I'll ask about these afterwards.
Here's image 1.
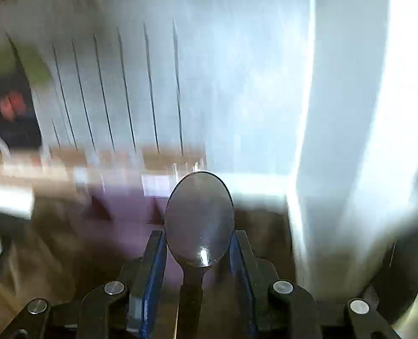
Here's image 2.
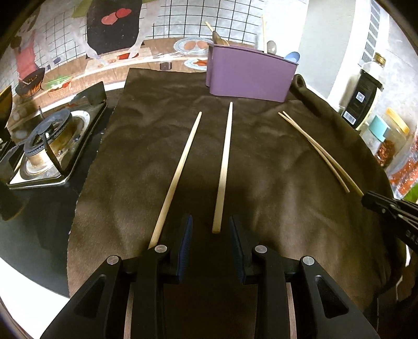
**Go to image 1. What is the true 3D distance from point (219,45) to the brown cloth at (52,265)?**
About 41.1 centimeters, straight-line.

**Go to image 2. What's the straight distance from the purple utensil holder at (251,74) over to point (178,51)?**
Roughly 22.5 centimeters in a straight line.

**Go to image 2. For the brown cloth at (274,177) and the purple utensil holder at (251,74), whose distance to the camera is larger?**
The more distant is the purple utensil holder.

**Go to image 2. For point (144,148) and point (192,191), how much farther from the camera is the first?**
2.6 centimeters.

